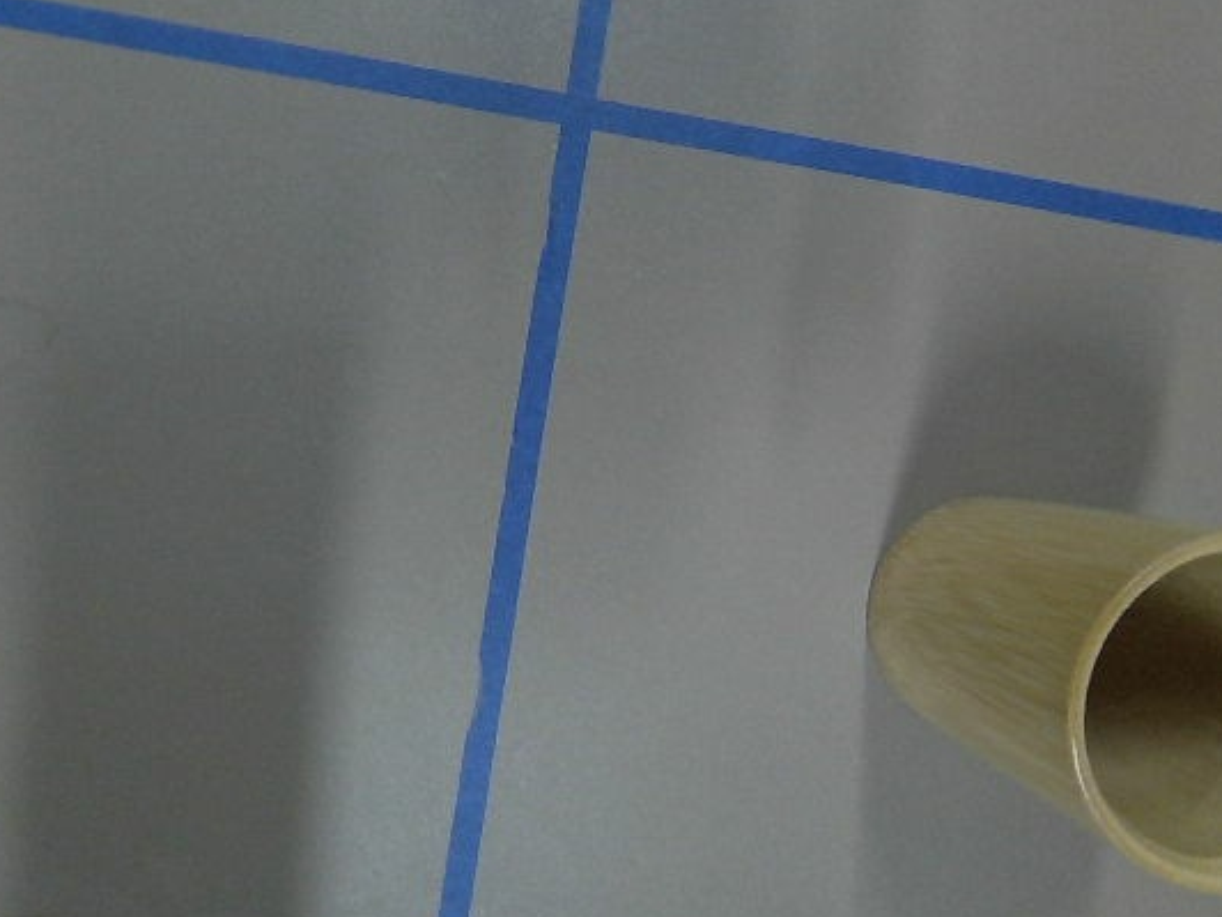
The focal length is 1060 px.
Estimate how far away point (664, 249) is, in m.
0.349
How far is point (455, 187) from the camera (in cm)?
34.3
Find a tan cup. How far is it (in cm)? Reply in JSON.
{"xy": [1131, 663], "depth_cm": 33.2}
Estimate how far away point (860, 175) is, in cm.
35.3
